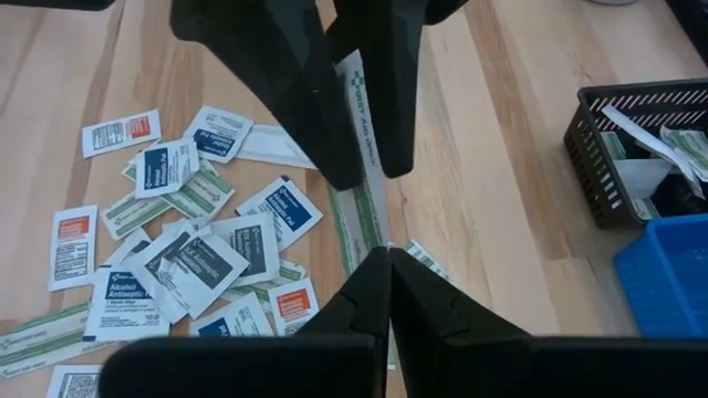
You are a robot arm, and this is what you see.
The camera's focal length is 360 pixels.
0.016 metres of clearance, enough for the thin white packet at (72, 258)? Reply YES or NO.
NO.
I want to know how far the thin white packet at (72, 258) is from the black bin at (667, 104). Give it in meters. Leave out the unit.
0.483
